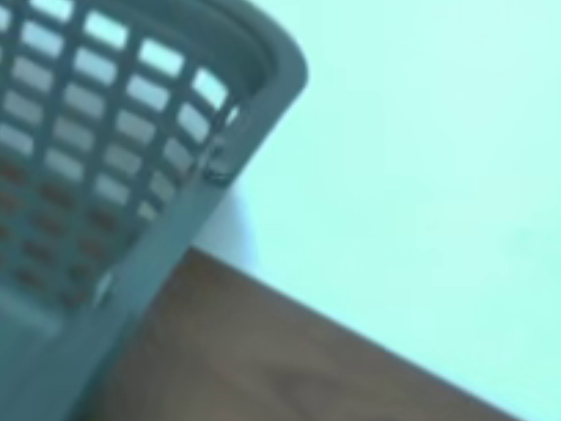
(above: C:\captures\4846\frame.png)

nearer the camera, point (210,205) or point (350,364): point (210,205)
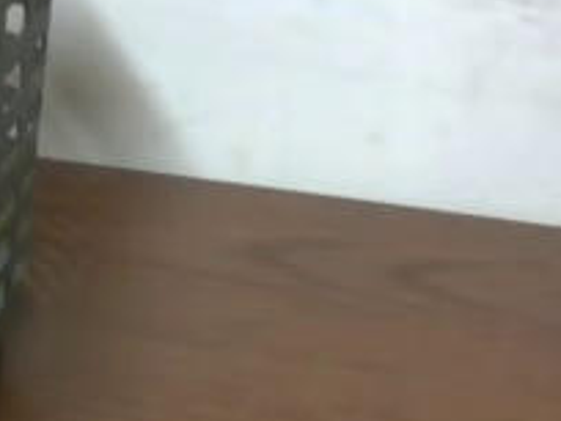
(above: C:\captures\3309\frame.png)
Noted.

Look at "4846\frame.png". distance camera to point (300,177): 28.4 inches
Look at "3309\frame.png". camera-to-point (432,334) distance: 18.8 inches
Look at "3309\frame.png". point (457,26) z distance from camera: 22.8 inches
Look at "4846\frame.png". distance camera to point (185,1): 18.9 inches
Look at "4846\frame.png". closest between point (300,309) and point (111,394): point (111,394)
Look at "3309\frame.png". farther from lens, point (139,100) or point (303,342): point (139,100)
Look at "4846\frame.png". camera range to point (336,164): 27.8 inches
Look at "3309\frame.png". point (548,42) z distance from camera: 22.8 inches
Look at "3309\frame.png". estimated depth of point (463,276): 21.3 inches
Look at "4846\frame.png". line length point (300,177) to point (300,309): 4.8 inches
